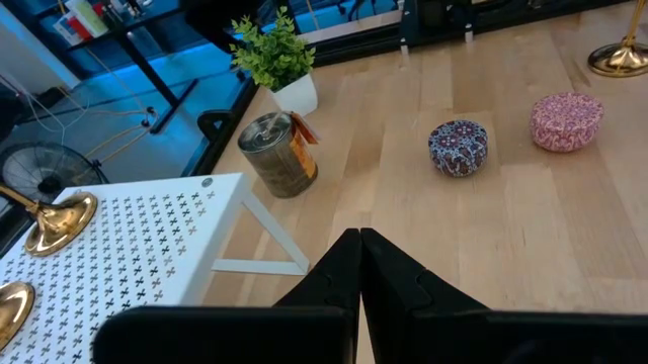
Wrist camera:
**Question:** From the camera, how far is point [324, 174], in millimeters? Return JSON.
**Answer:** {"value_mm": 464}

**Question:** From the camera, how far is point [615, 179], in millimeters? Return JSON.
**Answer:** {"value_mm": 320}

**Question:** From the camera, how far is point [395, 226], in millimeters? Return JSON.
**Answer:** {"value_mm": 368}

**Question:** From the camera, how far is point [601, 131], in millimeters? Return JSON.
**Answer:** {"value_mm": 359}

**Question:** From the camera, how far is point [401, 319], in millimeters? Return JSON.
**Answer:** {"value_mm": 62}

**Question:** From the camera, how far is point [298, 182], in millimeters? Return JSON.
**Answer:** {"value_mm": 442}

